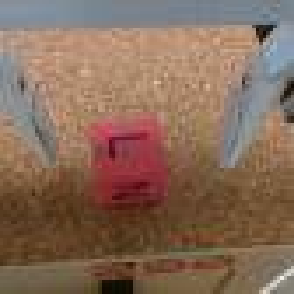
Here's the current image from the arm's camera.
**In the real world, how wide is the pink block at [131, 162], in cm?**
Approximately 3.3 centimetres.

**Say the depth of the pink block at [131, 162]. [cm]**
Approximately 17.6 centimetres.

